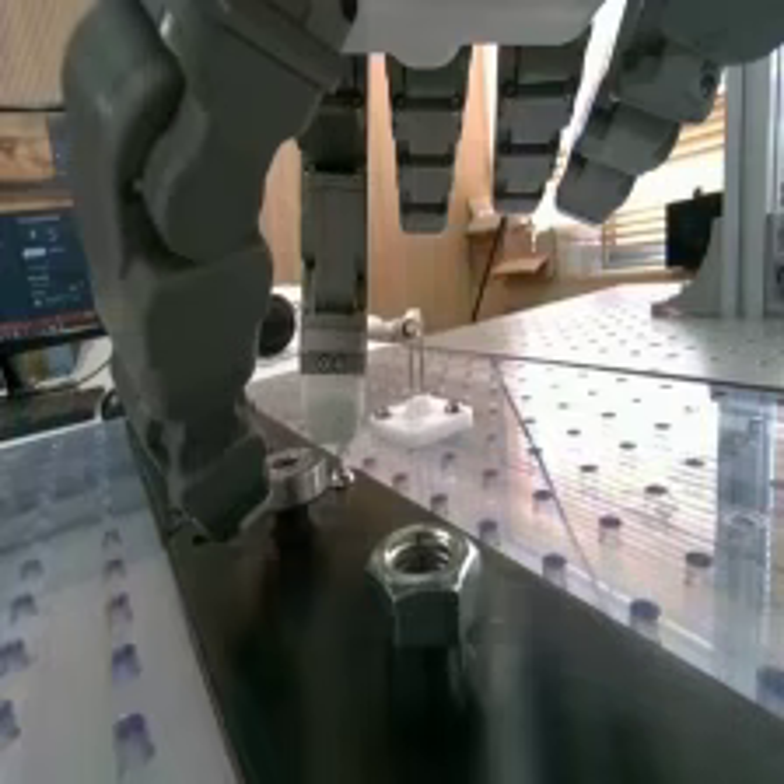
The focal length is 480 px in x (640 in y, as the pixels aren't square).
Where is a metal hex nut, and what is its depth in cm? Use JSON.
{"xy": [435, 579], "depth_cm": 8.0}
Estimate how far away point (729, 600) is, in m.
0.10
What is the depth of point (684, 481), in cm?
15.6
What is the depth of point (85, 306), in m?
0.88
